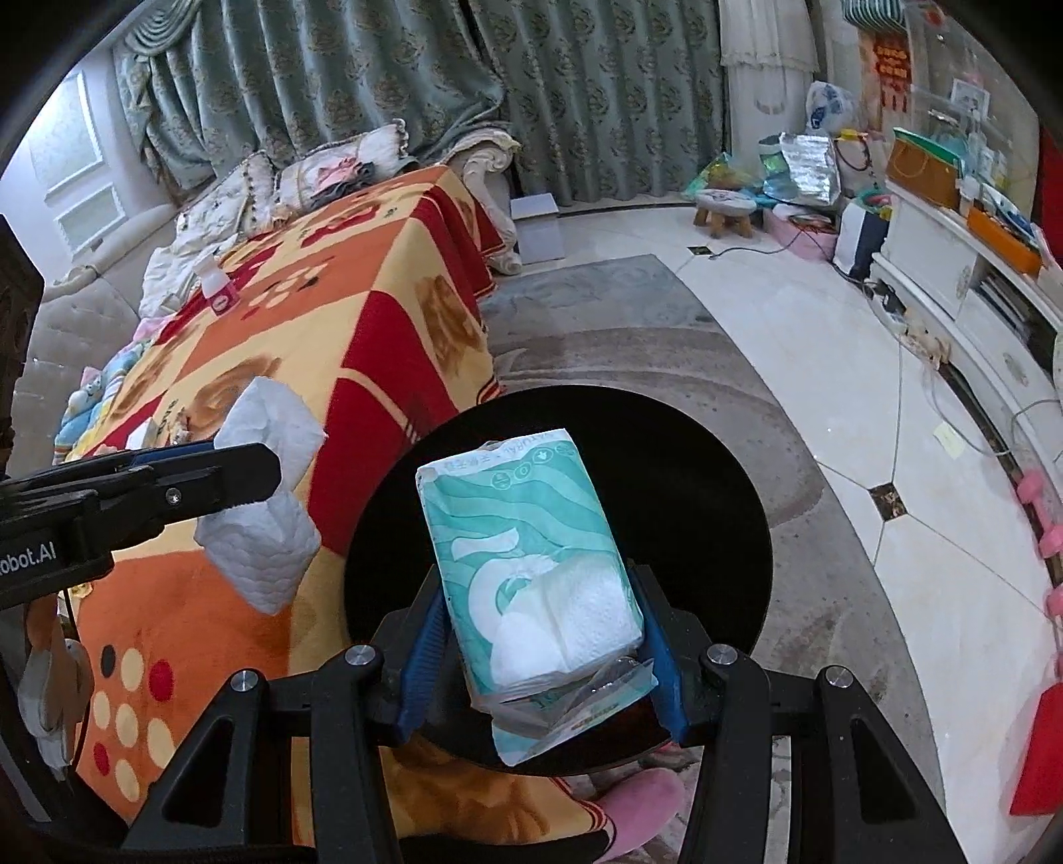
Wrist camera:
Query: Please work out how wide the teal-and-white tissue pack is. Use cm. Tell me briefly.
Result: My estimate is 4.6 centimeters.
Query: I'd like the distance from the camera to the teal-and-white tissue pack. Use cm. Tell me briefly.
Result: Maybe 9.8 centimeters.
